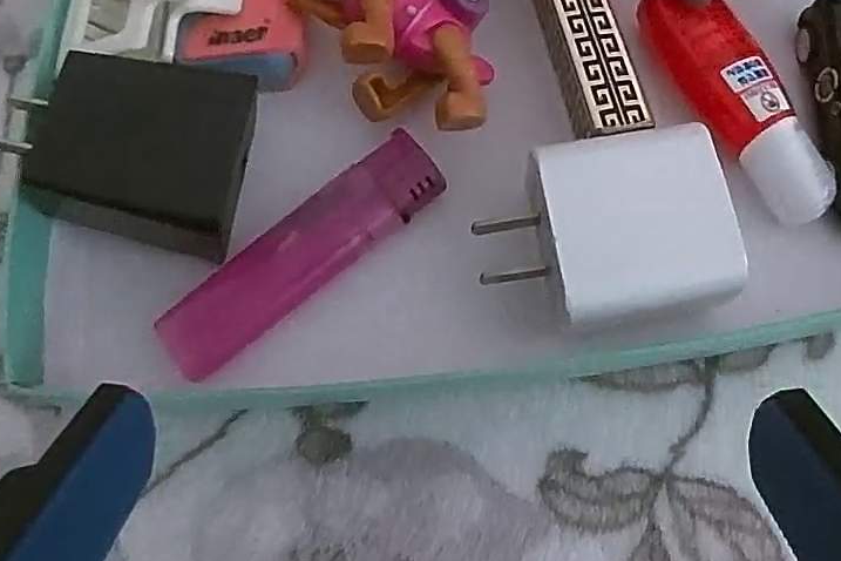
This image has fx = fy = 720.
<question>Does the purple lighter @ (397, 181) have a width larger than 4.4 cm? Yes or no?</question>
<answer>no</answer>
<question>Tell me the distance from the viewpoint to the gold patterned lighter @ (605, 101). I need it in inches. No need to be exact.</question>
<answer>7 in</answer>
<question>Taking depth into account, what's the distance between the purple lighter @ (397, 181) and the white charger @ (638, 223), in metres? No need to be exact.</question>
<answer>0.06 m</answer>
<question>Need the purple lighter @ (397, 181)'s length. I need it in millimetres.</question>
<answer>79 mm</answer>
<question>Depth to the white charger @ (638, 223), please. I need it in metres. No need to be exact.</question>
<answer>0.15 m</answer>
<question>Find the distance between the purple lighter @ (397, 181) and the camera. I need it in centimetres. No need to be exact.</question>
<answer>17 cm</answer>
